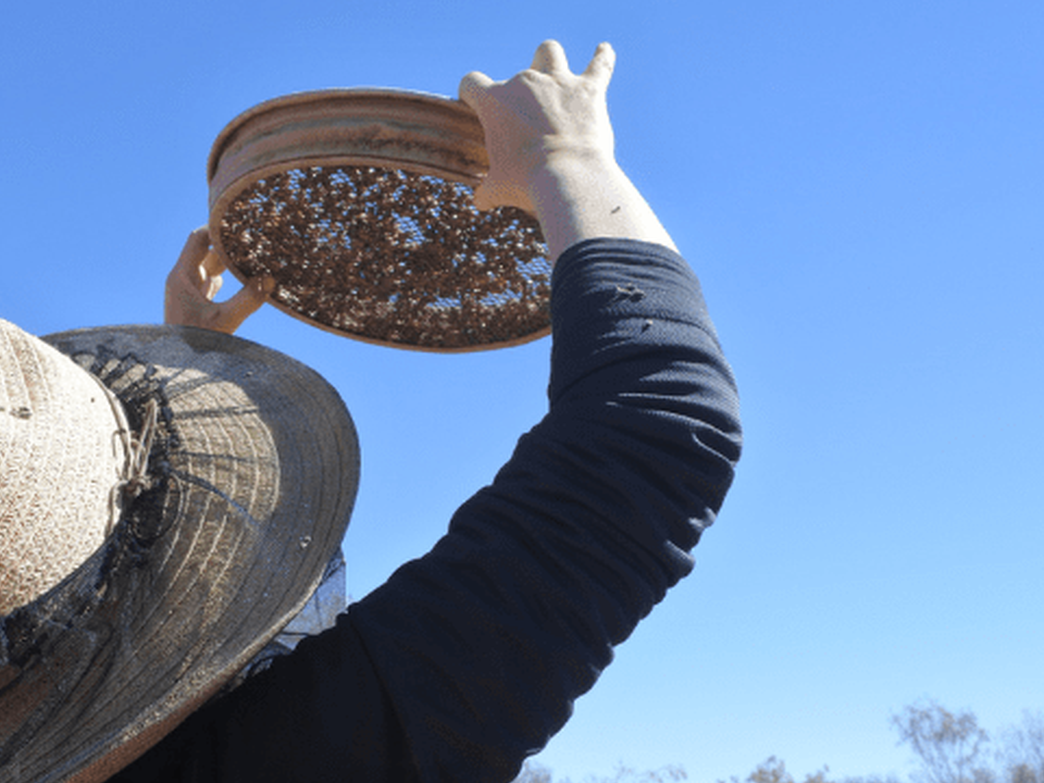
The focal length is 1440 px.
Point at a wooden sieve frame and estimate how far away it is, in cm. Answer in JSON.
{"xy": [346, 144], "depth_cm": 95.5}
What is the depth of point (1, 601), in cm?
68.0
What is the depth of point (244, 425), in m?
0.817
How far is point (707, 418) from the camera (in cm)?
62.9
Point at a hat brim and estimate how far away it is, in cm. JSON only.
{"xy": [92, 692], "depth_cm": 70.5}
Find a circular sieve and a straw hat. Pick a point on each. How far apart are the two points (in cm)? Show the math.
Circular sieve: at (377, 222), depth ≈ 112.6 cm
Straw hat: at (1, 581), depth ≈ 67.4 cm
Difference in the image plane ≈ 29.3 cm
Depth difference = 112.6 - 67.4 = 45.2 cm
Total distance = √(difference in the image plane² + depth difference²) = √(29.3² + 45.2²) = 53.9 cm
